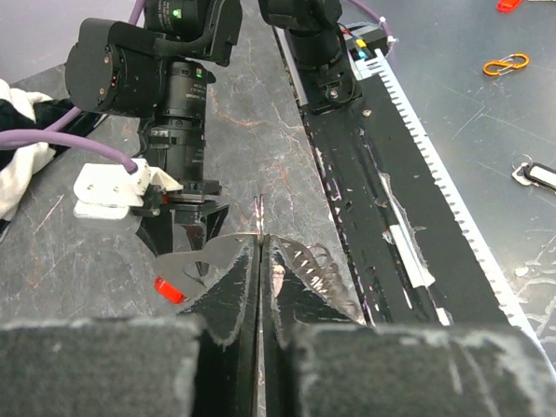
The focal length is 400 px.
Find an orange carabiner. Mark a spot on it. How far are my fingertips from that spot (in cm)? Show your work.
Where the fingertips would meet: at (261, 245), depth ~ 14.9 cm
Orange carabiner: at (506, 64), depth ~ 48.3 cm
Ahead = object depth - fingertip depth = 48.3 - 14.9 = 33.4 cm
Right of the fingertips ~ 29.2 cm
Down from the fingertips ~ -17.5 cm
Straight-line distance = sqrt(ahead**2 + right**2 + down**2) = sqrt(33.4**2 + 29.2**2 + (-17.5)**2) = 47.7 cm
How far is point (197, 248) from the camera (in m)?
0.372
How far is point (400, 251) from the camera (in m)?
0.406
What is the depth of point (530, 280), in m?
0.357
